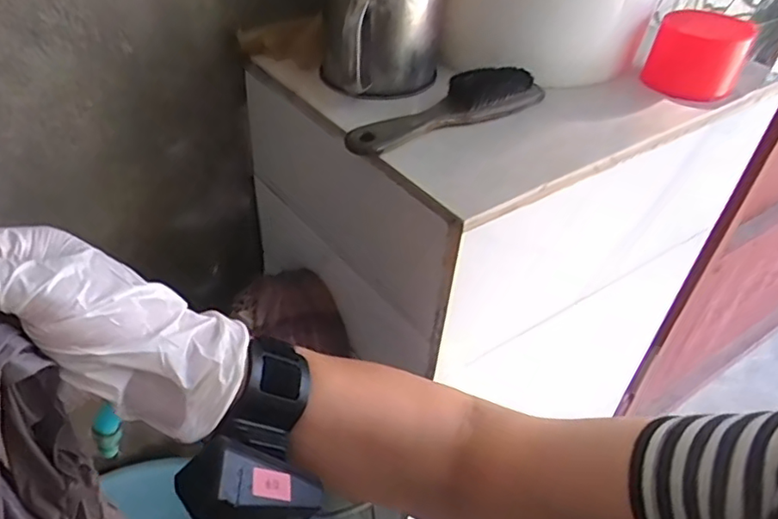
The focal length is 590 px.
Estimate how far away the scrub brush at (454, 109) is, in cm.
40.6
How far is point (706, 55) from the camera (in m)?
0.429
